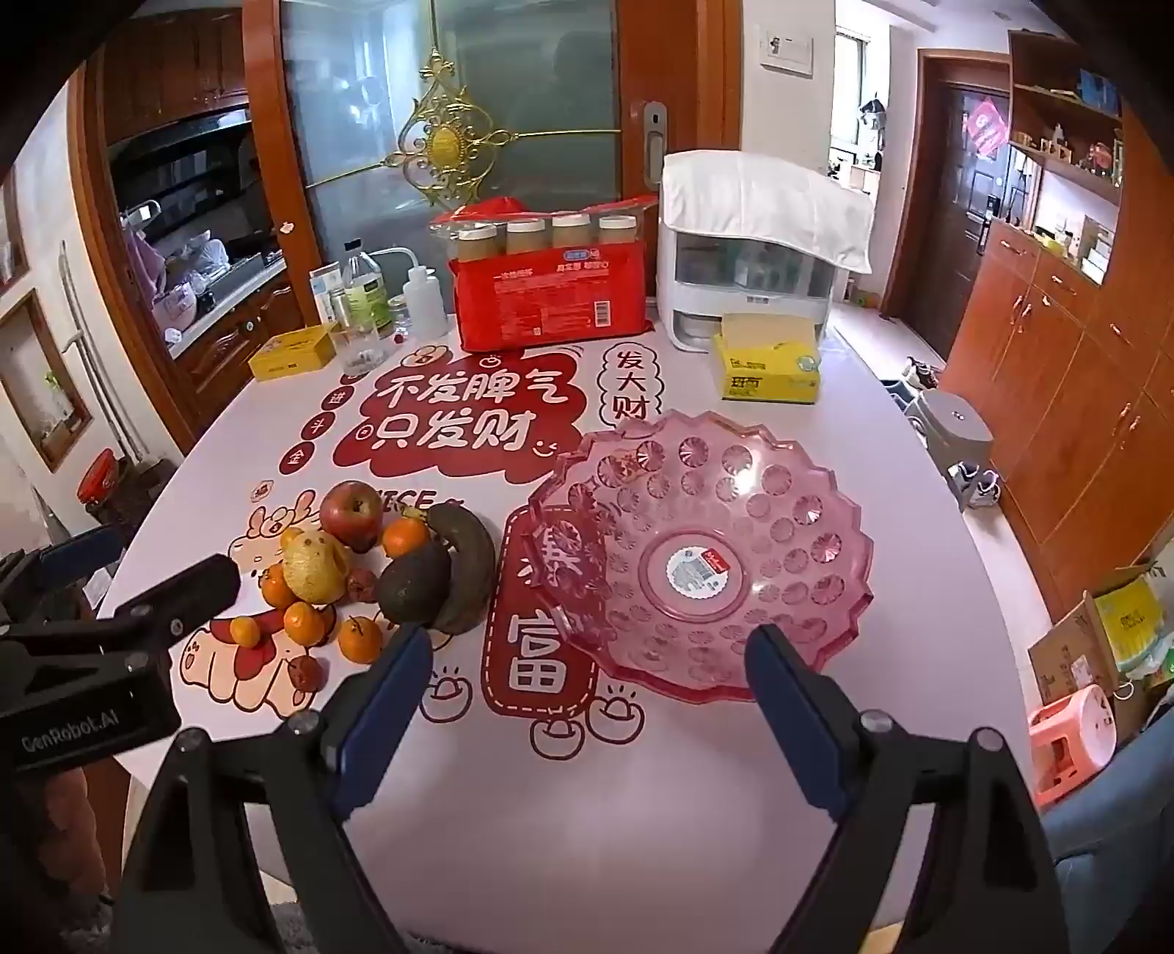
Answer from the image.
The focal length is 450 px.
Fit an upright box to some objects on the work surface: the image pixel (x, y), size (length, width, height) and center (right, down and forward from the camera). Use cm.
- dark green avocado: [414, 587]; [7.4, 4.7, 4.7]; [-13.4, 9.3, 34.1] cm

